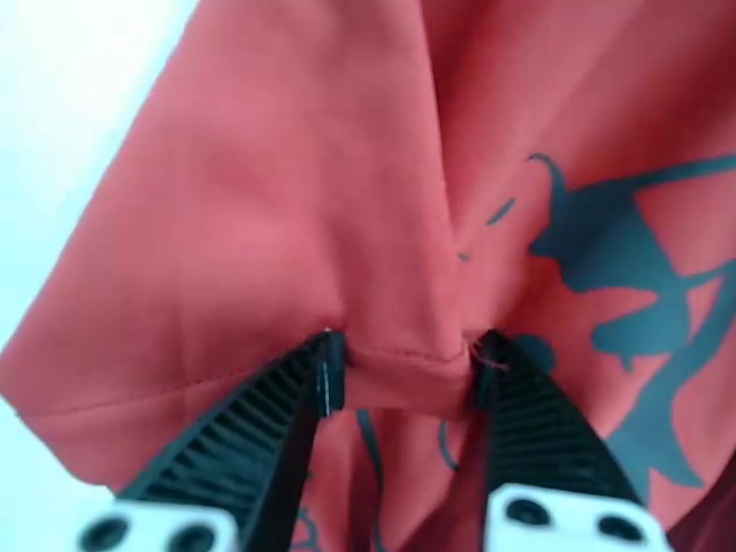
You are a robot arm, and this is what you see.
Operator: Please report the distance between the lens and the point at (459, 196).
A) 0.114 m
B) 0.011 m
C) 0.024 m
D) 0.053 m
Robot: A
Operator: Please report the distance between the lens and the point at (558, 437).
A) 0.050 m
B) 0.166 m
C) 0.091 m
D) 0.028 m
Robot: C
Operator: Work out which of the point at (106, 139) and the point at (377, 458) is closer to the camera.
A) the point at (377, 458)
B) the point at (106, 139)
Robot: B
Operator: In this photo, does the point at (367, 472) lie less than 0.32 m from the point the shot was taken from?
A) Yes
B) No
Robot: A
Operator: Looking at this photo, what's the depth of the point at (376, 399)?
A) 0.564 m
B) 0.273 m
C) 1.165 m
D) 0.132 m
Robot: D
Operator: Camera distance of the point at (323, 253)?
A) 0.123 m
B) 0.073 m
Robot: A
